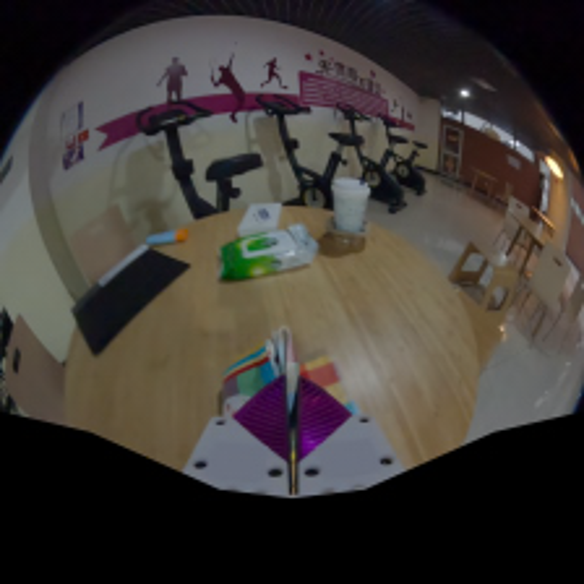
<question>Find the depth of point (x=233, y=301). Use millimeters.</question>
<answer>417 mm</answer>
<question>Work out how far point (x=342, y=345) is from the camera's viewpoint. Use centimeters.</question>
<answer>33.7 cm</answer>
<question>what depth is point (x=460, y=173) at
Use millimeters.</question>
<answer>4405 mm</answer>
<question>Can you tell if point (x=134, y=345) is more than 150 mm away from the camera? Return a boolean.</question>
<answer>true</answer>
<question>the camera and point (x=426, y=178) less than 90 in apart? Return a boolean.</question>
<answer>false</answer>
